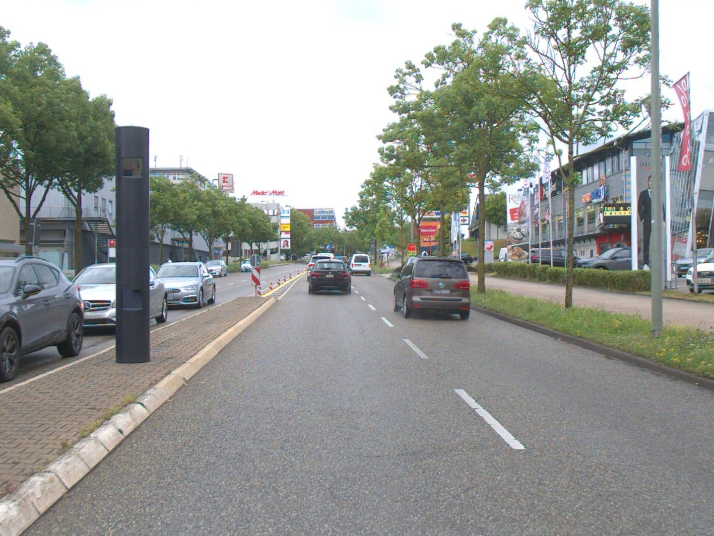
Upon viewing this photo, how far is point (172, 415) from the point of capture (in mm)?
7840

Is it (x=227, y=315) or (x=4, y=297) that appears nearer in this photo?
(x=4, y=297)

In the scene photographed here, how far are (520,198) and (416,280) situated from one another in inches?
1461

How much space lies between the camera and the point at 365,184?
49379 mm

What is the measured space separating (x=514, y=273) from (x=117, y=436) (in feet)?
149

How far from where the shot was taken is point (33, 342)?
35.3ft

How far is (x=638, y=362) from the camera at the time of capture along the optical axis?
496 inches

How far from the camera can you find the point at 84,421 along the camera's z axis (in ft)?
22.6

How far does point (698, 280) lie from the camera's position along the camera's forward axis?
27564 mm

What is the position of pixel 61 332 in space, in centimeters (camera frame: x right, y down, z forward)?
(-429, 89, 1159)

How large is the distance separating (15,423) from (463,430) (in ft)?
12.8

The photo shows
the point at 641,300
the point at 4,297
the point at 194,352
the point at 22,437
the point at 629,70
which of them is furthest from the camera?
the point at 641,300

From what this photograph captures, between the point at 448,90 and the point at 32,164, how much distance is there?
21.9 metres

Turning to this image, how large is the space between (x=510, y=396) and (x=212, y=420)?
3.51 meters

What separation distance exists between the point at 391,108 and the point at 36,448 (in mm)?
26039

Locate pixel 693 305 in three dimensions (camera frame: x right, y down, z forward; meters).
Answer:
(9.58, 1.02, 22.91)

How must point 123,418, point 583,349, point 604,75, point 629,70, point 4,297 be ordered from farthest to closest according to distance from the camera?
1. point 604,75
2. point 629,70
3. point 583,349
4. point 4,297
5. point 123,418

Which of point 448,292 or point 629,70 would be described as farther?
point 448,292

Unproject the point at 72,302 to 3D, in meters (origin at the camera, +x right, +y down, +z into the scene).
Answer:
(-4.45, 0.51, 12.48)

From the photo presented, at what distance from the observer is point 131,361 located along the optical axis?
10588mm

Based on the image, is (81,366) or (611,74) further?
(611,74)

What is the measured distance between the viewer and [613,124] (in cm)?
1998

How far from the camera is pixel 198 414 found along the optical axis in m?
7.93
